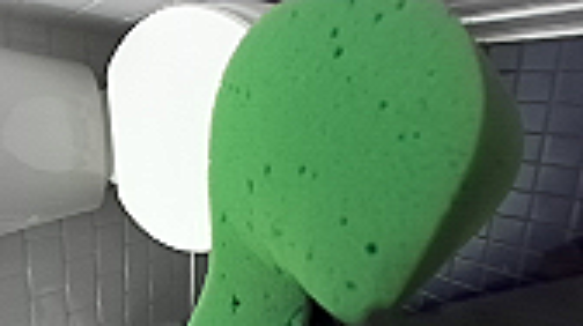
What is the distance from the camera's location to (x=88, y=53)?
0.763 m

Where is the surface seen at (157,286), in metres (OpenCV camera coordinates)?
(-0.437, 0.420, 1.052)

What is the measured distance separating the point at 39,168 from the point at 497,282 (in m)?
0.892

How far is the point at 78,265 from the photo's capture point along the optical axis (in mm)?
850

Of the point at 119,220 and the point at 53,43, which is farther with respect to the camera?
the point at 119,220

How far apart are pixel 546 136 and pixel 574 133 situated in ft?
0.108

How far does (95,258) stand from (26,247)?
6.85 inches

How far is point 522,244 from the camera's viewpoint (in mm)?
526

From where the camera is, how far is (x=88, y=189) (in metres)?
0.658

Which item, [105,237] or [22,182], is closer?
[22,182]

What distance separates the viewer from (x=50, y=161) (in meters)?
0.590

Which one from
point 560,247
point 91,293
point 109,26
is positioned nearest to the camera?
point 560,247

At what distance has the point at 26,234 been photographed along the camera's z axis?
0.751 meters

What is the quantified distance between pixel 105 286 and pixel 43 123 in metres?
0.567

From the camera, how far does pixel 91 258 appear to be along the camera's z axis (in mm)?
876

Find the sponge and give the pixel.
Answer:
[348, 157]

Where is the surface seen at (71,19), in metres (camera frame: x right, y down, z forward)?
(-0.456, -0.316, 0.647)

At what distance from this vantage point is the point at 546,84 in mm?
484
